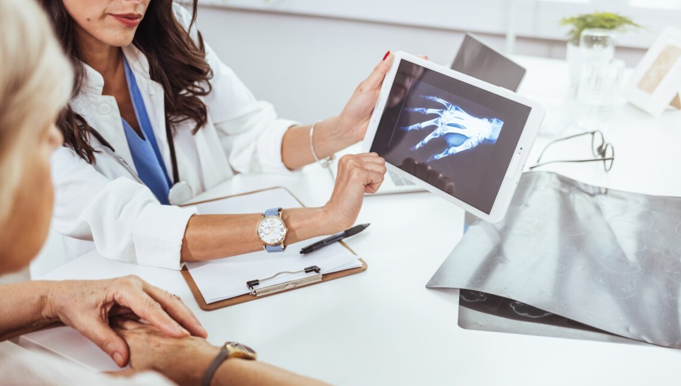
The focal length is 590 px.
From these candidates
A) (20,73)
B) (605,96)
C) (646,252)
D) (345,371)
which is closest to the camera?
(20,73)

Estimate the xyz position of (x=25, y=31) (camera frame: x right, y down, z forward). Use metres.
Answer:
(-0.25, -0.13, 0.47)

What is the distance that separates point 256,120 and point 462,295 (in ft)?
2.56

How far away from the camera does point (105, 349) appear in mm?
774

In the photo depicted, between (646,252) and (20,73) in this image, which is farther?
(646,252)

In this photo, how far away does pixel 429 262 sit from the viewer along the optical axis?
3.16 feet

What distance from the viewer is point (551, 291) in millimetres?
848

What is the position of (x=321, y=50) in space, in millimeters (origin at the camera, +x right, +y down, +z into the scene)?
(-82, -630, 2601)

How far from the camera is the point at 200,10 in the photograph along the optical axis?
269cm

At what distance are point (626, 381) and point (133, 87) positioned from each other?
1.09 m

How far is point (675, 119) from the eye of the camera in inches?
58.4

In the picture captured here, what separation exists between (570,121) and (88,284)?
47.0 inches

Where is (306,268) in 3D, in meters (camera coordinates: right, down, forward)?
(-0.05, 0.12, 0.93)

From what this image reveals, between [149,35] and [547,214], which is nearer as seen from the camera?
[547,214]

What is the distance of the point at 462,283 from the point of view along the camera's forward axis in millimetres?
874

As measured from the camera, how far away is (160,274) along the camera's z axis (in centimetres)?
97

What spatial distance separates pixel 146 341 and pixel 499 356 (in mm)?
461

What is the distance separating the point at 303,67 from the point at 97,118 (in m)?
1.58

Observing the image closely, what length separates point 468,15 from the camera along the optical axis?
226 centimetres

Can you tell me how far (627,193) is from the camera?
1116 mm

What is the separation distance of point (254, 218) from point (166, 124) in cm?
45

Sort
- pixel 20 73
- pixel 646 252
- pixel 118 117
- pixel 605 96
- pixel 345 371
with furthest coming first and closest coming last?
pixel 605 96
pixel 118 117
pixel 646 252
pixel 345 371
pixel 20 73

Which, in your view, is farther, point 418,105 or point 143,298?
point 418,105
